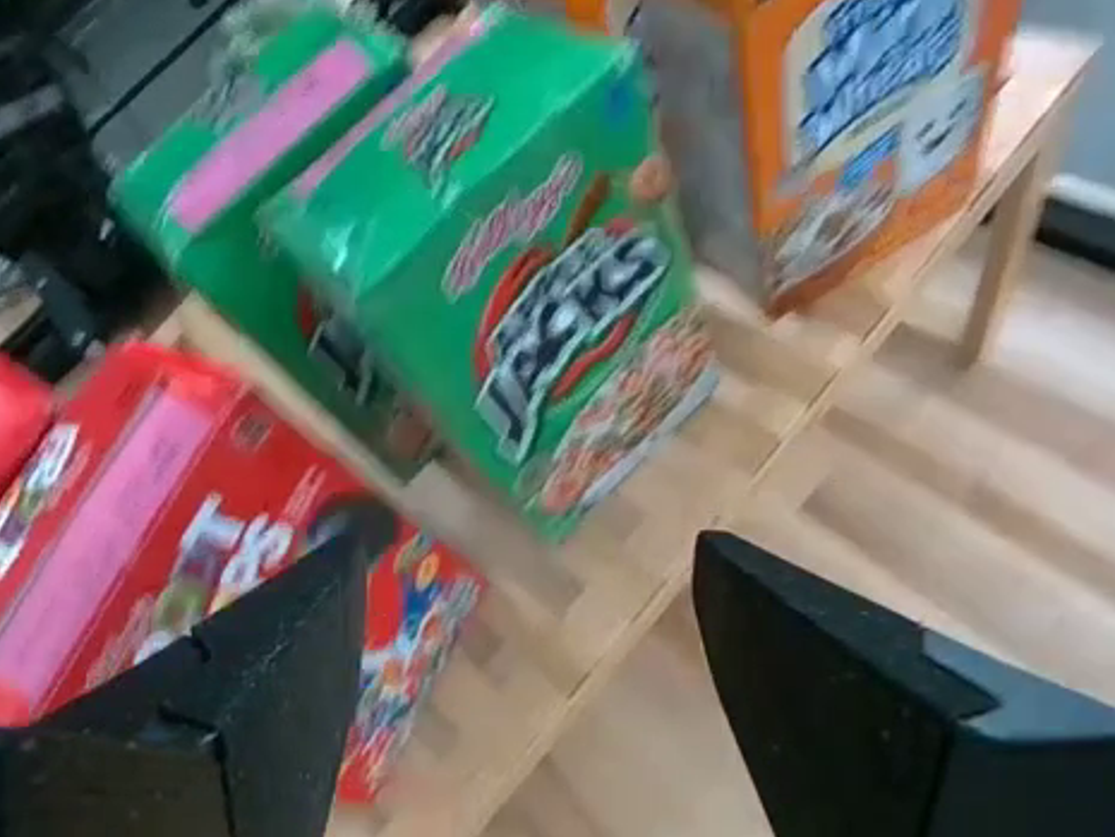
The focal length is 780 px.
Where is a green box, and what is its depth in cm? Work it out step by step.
Position in the image: (480, 229)
Edge pixels: (402, 383), (655, 151)
Size in the image = sqrt((655 - 402)^2 + (383 - 151)^2) = 343 px
True size ≈ 7.1 cm
Distance from the camera = focal length * true size / size in the image = 780 * 7.1 / 343 = 16.1 cm
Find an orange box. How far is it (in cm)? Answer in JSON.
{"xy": [826, 92], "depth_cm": 17.4}
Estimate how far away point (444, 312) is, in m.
0.15
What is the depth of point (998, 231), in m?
0.30
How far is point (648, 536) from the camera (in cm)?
22.5
